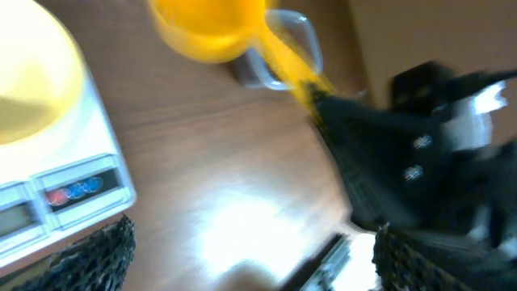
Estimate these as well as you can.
Query: need to line the fingers up with the yellow scoop at (211, 28), which way, left or right?
Result: left
Query: need to line the fingers up with the scale at (67, 189), which way, left or right?
Result: left
Query: In the gripper's own frame, what's the up/down move from the current aim to the yellow scoop at (211, 28)?
Result: up: 0.067 m
Query: What forward advance puts the fingertips level with the yellow scoop at (211, 28)?
Result: ~0.070 m
